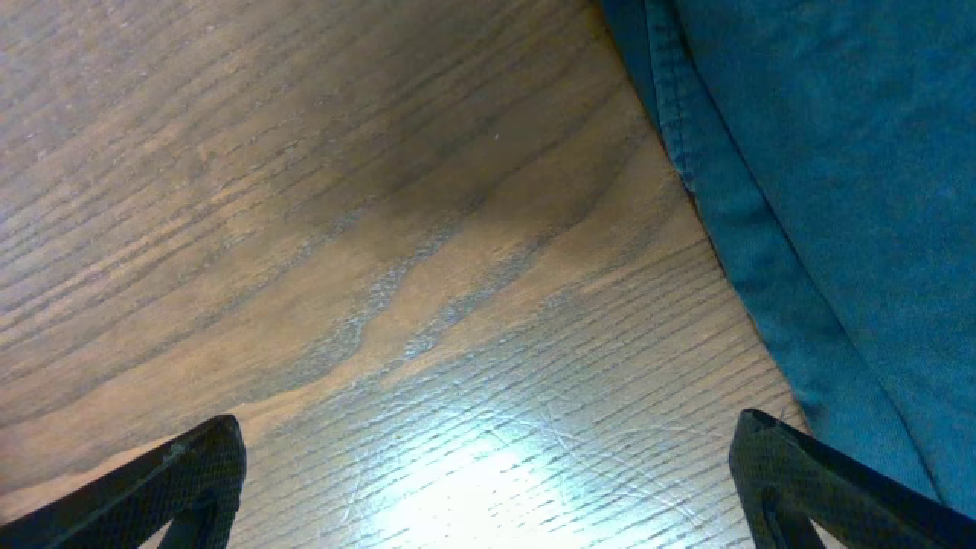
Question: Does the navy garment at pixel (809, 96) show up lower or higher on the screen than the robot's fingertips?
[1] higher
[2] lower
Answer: 1

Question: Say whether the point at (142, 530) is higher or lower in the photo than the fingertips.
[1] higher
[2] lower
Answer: 2

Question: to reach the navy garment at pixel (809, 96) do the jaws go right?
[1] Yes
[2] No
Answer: 1

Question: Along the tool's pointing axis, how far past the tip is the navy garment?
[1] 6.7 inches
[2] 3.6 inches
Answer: 2

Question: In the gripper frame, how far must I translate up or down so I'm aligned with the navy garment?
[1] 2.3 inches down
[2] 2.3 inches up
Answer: 2

